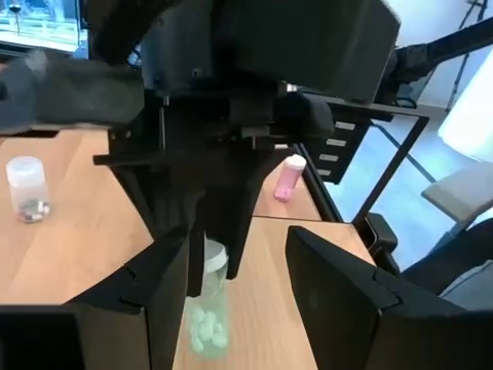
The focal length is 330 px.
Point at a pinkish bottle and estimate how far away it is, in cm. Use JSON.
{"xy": [288, 184], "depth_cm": 43.6}
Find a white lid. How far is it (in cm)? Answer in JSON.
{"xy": [25, 171], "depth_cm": 31.3}
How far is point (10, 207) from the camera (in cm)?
35.7
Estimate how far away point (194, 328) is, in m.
0.18
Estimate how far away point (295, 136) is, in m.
0.19
